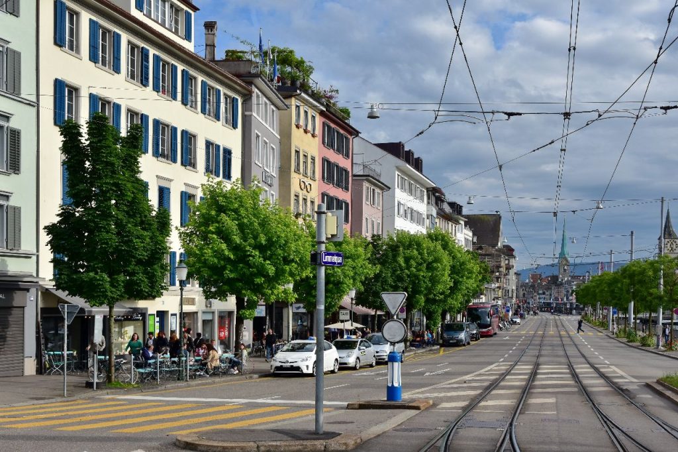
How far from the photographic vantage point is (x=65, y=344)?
26.3m

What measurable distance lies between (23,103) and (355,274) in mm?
24986

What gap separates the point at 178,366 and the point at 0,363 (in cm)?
583

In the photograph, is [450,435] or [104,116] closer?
[450,435]

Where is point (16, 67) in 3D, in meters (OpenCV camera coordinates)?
(-11.01, -5.42, 34.44)

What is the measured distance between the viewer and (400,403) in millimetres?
23094

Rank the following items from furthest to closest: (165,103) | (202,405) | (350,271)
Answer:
(350,271) > (165,103) > (202,405)

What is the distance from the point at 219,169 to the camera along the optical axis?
52.5m

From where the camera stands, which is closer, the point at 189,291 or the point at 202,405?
the point at 202,405

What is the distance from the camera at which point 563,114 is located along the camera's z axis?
2892 centimetres

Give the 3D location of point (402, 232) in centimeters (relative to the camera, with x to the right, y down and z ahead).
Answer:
(448, 49, 7056)

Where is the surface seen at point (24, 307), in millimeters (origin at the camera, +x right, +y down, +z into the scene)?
(-10867, 2828, 34844)

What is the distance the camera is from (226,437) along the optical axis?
1603cm

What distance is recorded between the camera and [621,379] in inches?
1438

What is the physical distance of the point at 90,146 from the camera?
95.6ft

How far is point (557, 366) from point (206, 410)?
25518 mm

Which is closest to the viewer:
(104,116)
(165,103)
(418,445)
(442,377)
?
(418,445)

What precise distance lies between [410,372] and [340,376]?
3.24 meters

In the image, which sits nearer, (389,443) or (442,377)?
(389,443)

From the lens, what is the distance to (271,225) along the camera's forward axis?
41.3 m

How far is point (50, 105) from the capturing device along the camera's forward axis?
36.2 m

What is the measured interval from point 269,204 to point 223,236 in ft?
10.3

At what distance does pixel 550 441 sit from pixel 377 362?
33.8m
